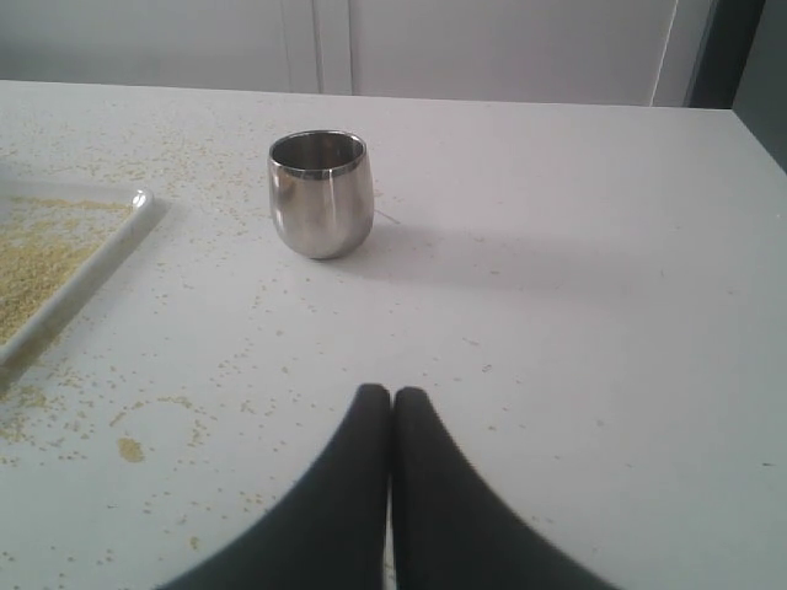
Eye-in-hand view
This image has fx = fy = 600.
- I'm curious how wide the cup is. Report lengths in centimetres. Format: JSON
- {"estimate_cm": 7.7}
